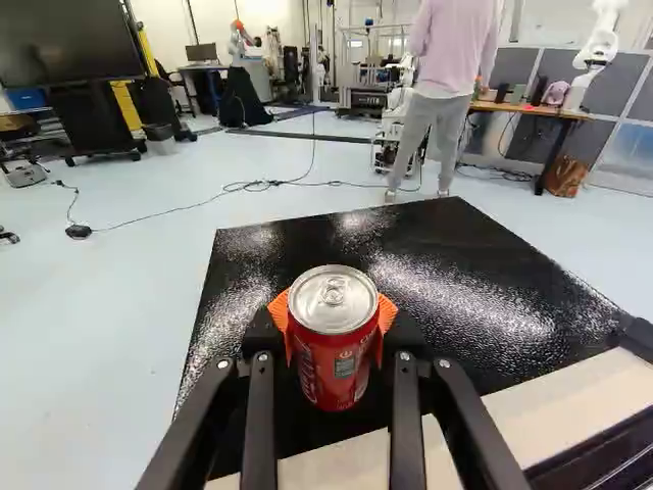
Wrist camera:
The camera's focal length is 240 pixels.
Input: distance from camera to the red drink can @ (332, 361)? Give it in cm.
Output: Depth: 14.2 centimetres.
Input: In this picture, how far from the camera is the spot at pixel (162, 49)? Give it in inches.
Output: Approximately 191.3 inches.
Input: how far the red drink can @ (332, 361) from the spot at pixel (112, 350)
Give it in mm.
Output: 1427 millimetres
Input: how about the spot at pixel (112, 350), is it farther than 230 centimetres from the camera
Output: No
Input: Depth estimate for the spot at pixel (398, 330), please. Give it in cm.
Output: 14.4 centimetres.
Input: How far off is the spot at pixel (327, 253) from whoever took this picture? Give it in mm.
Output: It's about 372 millimetres away.
